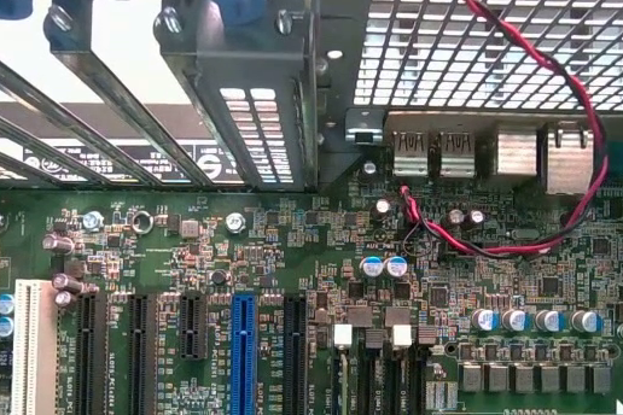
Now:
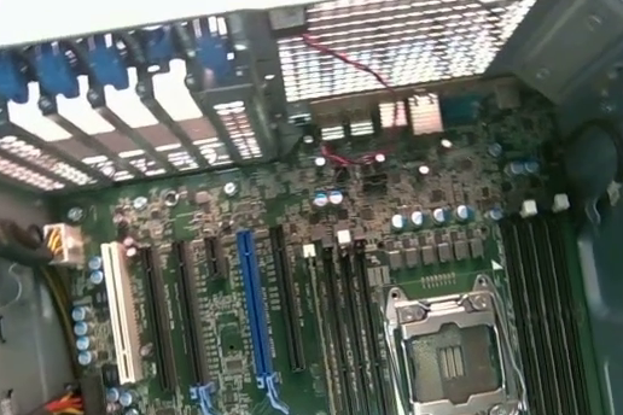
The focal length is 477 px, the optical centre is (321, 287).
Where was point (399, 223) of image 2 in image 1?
[487, 323]
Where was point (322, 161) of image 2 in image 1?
[386, 205]
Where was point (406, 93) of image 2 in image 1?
[545, 123]
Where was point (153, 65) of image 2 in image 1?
out of view
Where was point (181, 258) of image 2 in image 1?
[140, 321]
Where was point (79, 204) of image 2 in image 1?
[0, 206]
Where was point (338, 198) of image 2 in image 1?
[401, 268]
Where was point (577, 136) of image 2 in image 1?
out of view
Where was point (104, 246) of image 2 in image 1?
[20, 284]
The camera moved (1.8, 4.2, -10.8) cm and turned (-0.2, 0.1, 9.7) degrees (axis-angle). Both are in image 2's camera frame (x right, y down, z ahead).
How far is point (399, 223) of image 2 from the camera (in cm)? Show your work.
Same point in image 1: (487, 323)
Lens distortion: small
With the camera's turn undone = (487, 323) rotated by (0.2, -0.1, -9.7) degrees = (490, 293)
Parallax in x = 490 - 399 = 91 px
Pixels from centre = 490 - 321 = 169 px
Depth = (focal length × move right - pixels from centre × move ahead) / parallax = (477 × 1.8 - 169 × (-10.8)) / 91 = (858.6 - (-1825.2)) / 91 = 2683.8 / 91 = 29.5 cm
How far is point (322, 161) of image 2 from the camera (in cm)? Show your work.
Same point in image 1: (386, 205)
Lens distortion: small
With the camera's turn undone = (386, 205) rotated by (0.2, -0.1, -9.7) degrees = (370, 194)
Parallax in x = 370 - 322 = 48 px
Pixels from centre = 370 - 321 = 49 px
Depth = (focal length × move right - pixels from centre × move ahead) / parallax = (477 × 1.8 - 49 × (-10.8)) / 48 = (858.6 - (-529.2)) / 48 = 1387.8 / 48 = 28.9 cm
